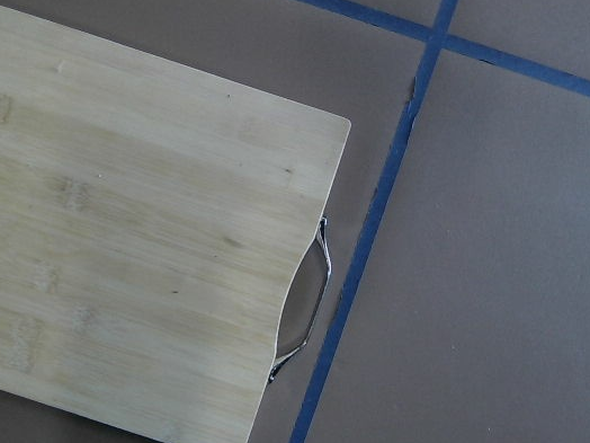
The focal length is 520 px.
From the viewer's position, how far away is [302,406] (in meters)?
0.354

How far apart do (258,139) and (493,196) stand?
0.161 m

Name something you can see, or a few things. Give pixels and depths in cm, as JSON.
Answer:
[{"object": "metal handle", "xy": [305, 299], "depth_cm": 34.7}]

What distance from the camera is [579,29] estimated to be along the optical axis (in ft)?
1.145

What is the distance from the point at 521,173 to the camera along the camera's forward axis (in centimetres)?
35.2

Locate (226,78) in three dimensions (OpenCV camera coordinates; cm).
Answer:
(-4.5, -9.4, 34.0)

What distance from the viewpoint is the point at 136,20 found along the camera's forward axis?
0.337 metres

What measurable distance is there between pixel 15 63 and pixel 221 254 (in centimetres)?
17.9

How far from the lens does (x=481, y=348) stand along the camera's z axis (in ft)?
1.174

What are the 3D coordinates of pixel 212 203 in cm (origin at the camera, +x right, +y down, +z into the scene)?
(-5.3, -1.2, 33.2)

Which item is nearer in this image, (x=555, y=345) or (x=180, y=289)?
(x=180, y=289)

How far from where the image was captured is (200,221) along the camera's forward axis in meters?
0.332

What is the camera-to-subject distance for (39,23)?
0.326m

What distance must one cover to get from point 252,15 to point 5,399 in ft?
1.002

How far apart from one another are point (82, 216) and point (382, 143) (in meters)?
0.201

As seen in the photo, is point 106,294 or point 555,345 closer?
point 106,294

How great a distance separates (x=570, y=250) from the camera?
35.7 cm
